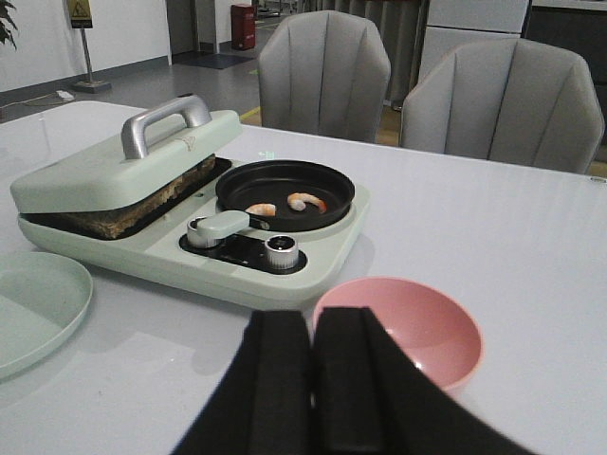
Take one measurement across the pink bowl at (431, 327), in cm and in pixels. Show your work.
Real size ≈ 12.7 cm
Edges: (334, 288), (480, 360)
Size in pixels = √((480 - 334)² + (360 - 288)²) = 163 px
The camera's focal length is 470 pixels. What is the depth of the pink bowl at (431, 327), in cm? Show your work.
Distance from the camera = focal length × real size / size in pixels = 470 × 12.7 / 163 = 36.6 cm
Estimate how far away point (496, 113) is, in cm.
126.9
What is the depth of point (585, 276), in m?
0.550
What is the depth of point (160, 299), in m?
0.480
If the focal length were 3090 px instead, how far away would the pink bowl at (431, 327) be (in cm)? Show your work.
Distance from the camera = focal length × real size / size in pixels = 3090 × 12.7 / 163 = 240.8 cm
